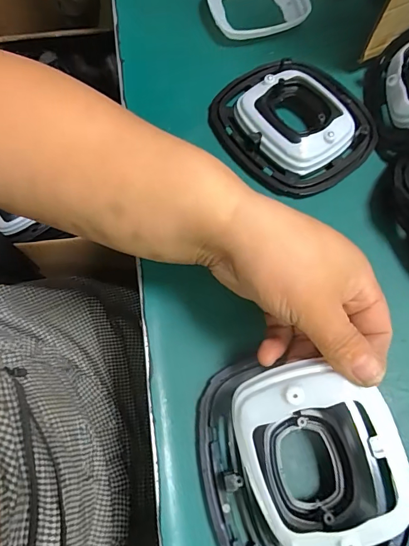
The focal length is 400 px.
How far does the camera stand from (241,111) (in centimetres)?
37.0

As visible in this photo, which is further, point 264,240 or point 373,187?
point 373,187

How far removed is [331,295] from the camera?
21.5cm

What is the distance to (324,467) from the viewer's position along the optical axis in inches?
11.30

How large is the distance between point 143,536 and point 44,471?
179mm

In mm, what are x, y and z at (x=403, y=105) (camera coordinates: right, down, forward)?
(174, -147, 348)

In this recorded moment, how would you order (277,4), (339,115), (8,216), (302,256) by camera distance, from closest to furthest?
(302,256)
(339,115)
(277,4)
(8,216)

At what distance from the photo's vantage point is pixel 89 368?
0.469 meters

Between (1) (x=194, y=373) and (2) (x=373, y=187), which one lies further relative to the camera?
(2) (x=373, y=187)

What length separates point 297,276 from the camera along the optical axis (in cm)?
21.3

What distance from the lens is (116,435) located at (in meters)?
0.456

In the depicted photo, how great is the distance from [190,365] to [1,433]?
13.3 centimetres

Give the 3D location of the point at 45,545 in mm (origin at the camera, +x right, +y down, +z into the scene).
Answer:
(-113, 192, 294)

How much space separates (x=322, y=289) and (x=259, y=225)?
4.7cm

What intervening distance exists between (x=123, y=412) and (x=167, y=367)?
0.647 feet

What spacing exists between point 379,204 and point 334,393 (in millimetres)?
200

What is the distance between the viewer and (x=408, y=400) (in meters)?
0.303

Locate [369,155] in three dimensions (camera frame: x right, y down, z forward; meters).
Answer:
(0.152, -0.109, 0.369)

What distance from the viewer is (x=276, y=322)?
271 millimetres

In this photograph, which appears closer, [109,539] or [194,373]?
[194,373]

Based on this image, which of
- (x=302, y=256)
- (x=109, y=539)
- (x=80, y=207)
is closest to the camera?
(x=302, y=256)

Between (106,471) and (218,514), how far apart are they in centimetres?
20.5

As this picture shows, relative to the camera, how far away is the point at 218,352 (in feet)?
1.024
